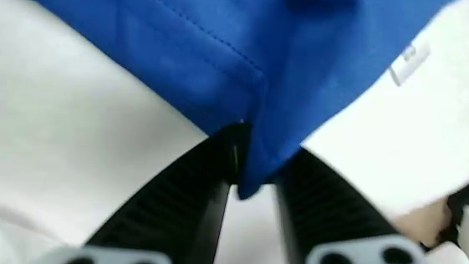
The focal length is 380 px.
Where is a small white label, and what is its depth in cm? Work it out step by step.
Position in the image: (416, 53)
Edge pixels: (393, 78), (426, 43)
Size in pixels = √((426 - 393)² + (78 - 43)²) = 48 px
Physical size ≈ 1.6 cm
Distance from the camera = focal length · physical size / size in pixels = 380 · 1.6 / 48 = 12.7 cm
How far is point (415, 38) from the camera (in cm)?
12.5
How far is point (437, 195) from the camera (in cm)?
17.2
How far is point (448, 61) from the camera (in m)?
0.132
